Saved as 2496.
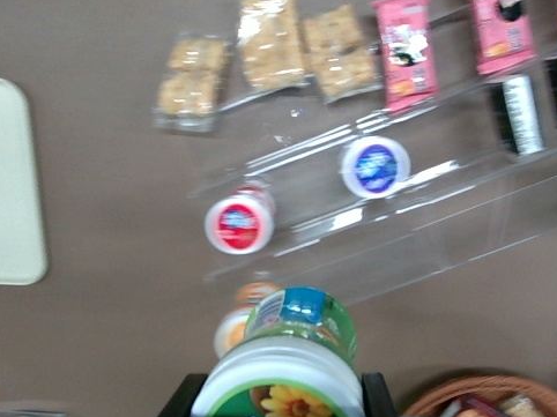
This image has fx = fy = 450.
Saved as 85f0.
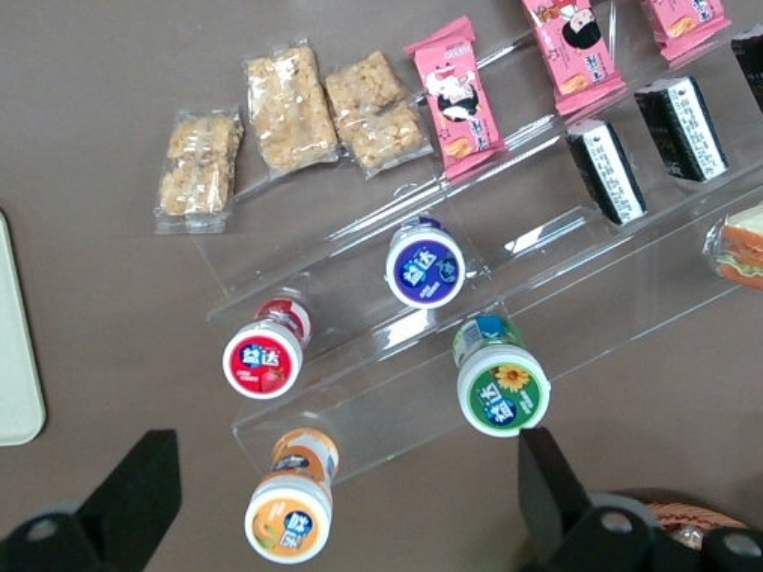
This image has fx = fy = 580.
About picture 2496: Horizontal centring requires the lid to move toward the left.
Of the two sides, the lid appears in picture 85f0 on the right.
